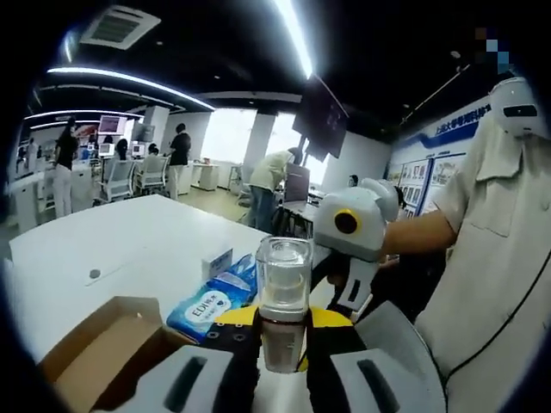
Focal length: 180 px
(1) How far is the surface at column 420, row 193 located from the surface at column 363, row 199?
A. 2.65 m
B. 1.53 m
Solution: A. 2.65 m
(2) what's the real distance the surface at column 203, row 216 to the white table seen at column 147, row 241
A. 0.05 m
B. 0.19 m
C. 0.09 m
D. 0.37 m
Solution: D. 0.37 m
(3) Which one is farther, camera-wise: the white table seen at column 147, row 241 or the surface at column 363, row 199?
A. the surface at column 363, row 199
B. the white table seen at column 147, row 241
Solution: B. the white table seen at column 147, row 241
